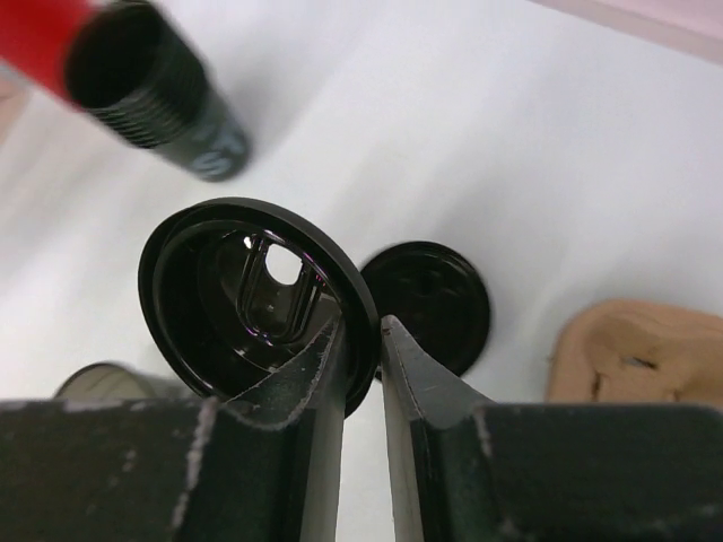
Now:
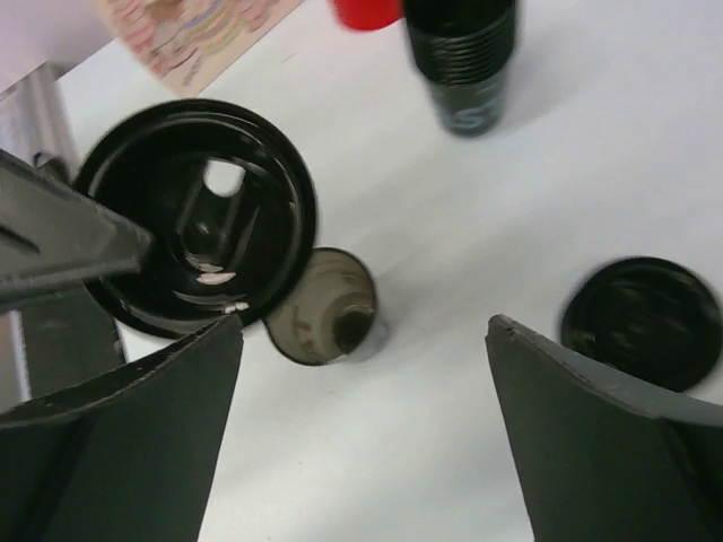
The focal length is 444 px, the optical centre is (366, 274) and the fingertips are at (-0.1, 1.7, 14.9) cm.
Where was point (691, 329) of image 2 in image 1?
[459, 292]
